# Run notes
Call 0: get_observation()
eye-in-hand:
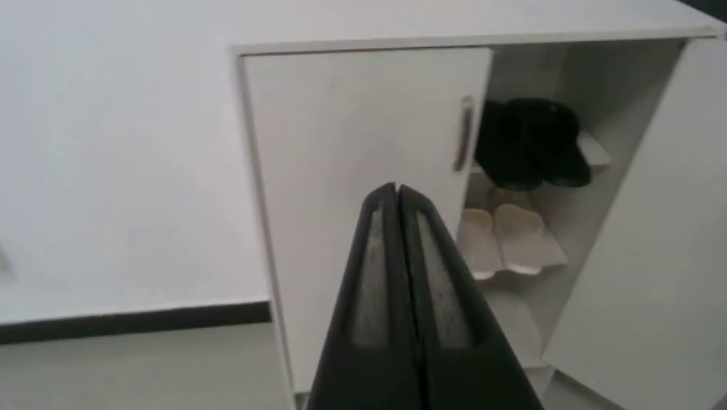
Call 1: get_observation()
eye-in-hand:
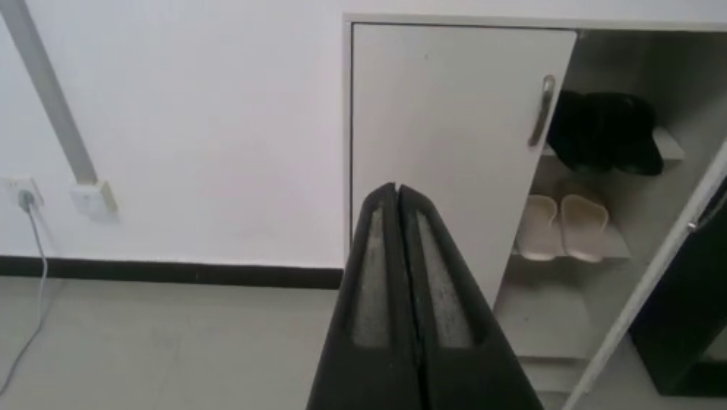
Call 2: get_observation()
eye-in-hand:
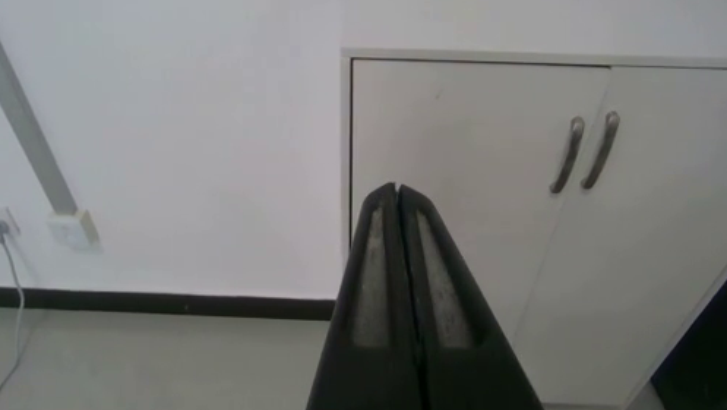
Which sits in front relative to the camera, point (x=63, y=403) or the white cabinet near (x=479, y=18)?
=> The white cabinet near (x=479, y=18) is closer to the camera.
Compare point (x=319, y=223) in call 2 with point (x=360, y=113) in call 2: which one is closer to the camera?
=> Point (x=360, y=113) in call 2, I think.
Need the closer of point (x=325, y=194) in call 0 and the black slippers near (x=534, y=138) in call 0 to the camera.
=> Going with point (x=325, y=194) in call 0.
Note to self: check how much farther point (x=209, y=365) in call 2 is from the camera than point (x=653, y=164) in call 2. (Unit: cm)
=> About 51.4 cm.
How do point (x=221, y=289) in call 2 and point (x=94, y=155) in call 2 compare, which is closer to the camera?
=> Should be point (x=94, y=155) in call 2.
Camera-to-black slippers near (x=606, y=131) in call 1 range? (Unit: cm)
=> About 72.4 cm.
